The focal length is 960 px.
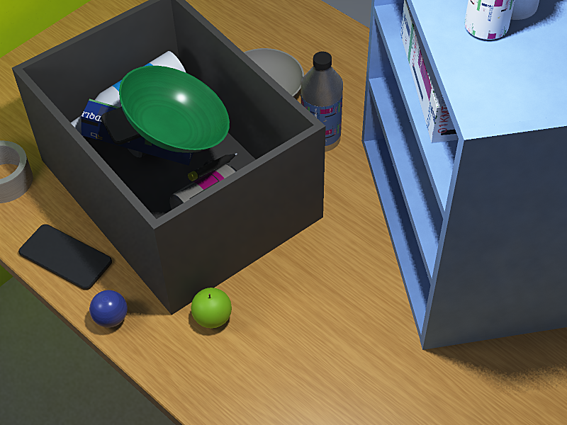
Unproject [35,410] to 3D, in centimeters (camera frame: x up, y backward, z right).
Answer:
(-43.2, -209.2, -54.2)

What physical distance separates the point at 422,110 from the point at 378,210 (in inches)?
12.79

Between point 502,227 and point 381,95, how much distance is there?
15.42 inches

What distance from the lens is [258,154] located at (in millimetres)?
1630

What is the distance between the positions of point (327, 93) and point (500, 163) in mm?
509

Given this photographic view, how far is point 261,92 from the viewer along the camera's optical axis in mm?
1492

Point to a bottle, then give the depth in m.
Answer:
(324, 96), 1.556 m

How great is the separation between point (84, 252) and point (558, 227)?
73.6 cm

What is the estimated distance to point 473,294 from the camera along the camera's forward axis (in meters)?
1.32

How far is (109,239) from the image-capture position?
154.8 cm

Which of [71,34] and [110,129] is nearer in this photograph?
[110,129]

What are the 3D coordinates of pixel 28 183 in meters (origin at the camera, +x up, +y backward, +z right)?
(0.050, -1.617, -0.429)

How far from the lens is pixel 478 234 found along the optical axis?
3.950ft

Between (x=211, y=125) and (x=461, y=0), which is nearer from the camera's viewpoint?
(x=461, y=0)

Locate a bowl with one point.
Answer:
(173, 109)

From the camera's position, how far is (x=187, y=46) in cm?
163.8

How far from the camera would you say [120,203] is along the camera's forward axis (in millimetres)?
1366

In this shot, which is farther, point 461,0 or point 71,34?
point 71,34

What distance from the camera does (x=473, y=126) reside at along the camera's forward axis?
1066 mm
